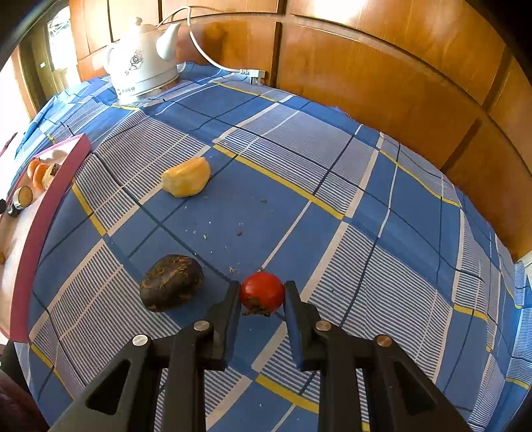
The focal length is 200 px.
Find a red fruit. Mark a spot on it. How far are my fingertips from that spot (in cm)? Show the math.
Where the fingertips would meet: pixel (263, 288), depth ≈ 12.9 cm
Red fruit: pixel (263, 290), depth ≈ 10.9 cm
Forward = object depth − fingertip depth = 10.9 − 12.9 = -2.0 cm
Right of the fingertips ≈ 0.0 cm
Down from the fingertips ≈ -0.5 cm
Total distance = √(forward² + right² + down²) = √((-2.0)² + 0.0² + (-0.5)²) = 2.1 cm
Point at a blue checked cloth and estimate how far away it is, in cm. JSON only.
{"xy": [333, 207], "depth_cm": 19.1}
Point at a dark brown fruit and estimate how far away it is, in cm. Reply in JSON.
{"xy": [174, 278], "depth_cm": 11.3}
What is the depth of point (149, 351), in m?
0.060
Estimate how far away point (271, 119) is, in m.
0.261
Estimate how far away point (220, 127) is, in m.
0.241
